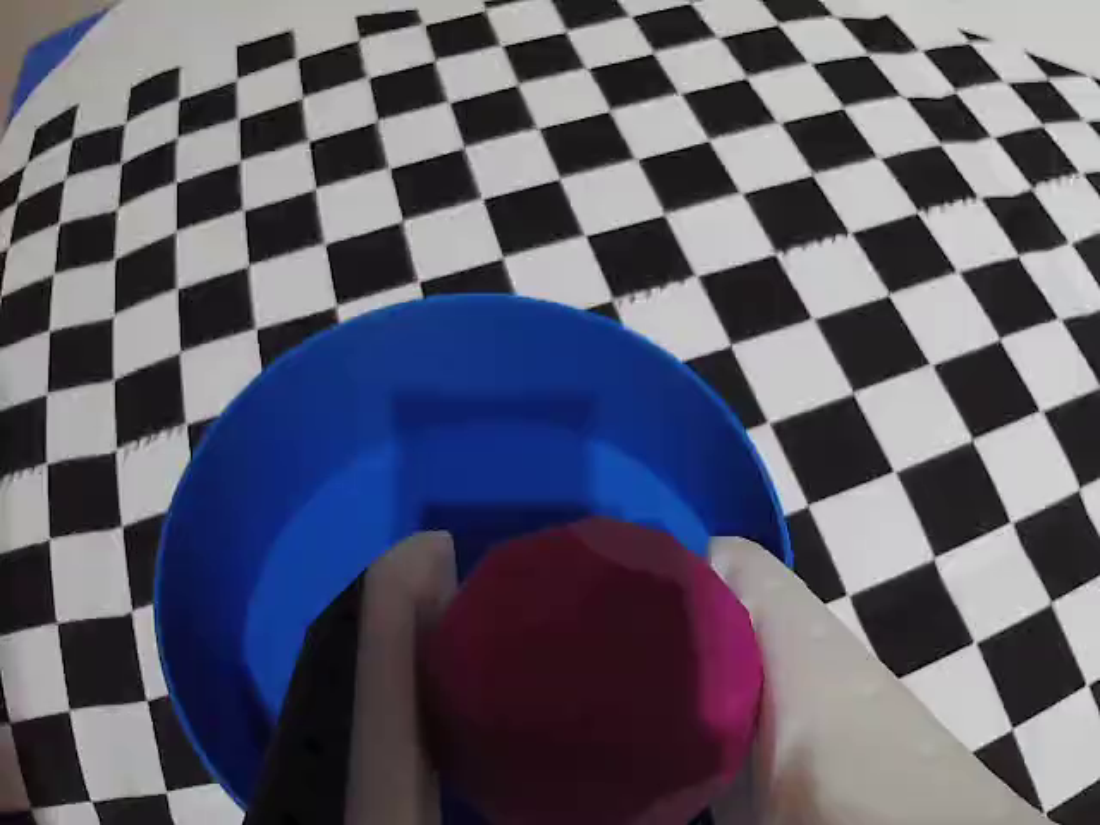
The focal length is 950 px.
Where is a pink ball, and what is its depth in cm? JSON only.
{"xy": [593, 671], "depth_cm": 8.2}
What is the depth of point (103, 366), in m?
0.206
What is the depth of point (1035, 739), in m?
0.161
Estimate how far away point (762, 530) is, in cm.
14.9
